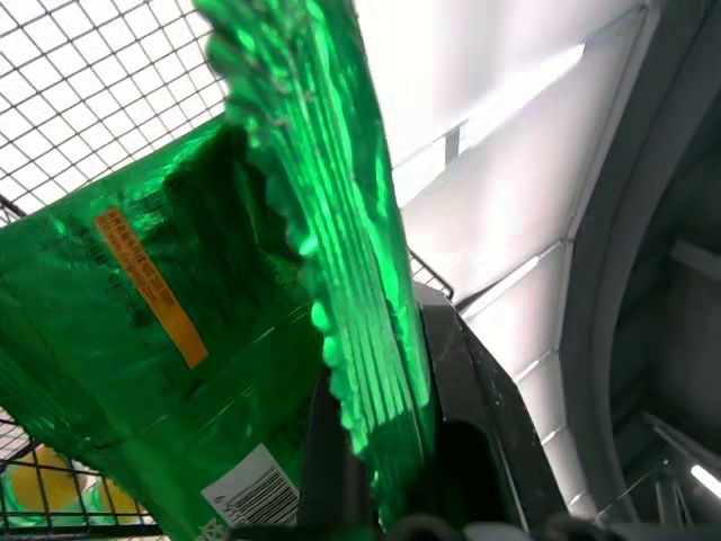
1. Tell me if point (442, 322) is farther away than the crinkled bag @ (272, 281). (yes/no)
No.
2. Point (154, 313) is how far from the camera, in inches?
3.8 inches.
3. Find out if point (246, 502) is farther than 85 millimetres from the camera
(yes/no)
Yes.
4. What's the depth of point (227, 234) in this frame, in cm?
10.1 centimetres.
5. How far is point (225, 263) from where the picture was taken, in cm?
10.1 centimetres.
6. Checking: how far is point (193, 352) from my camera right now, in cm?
10.1 centimetres.
